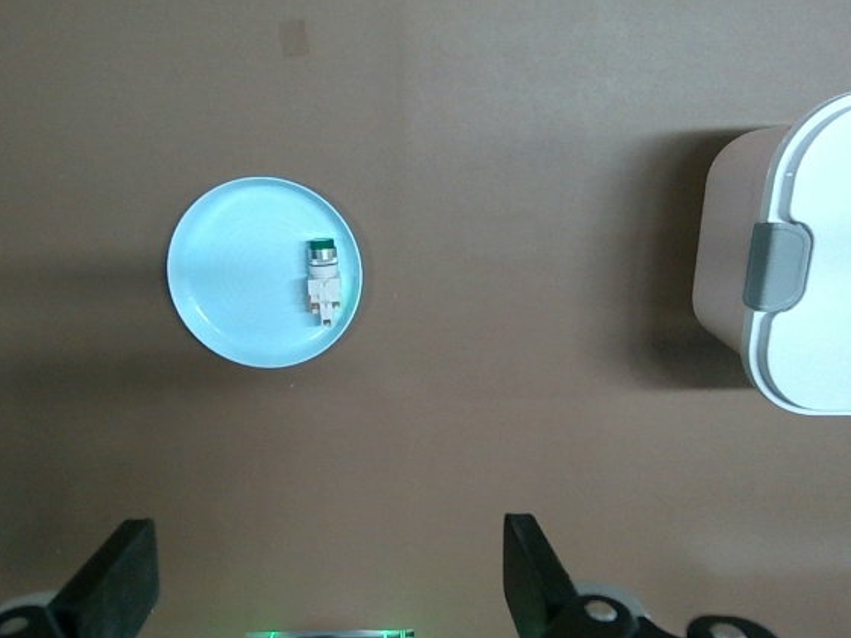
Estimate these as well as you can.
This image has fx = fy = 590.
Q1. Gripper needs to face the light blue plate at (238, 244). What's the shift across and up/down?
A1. 0.117 m to the left / 0.087 m up

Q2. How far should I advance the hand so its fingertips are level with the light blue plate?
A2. 0.408 m

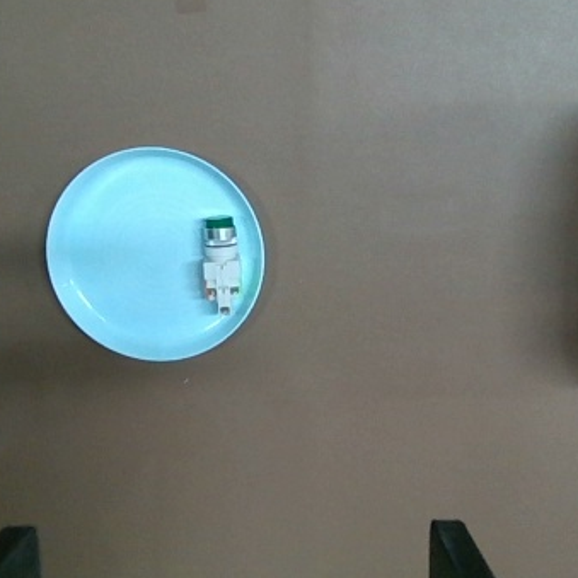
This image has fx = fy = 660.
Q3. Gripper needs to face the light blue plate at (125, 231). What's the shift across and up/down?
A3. 0.123 m to the left / 0.076 m up

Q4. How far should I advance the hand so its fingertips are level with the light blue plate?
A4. 0.411 m

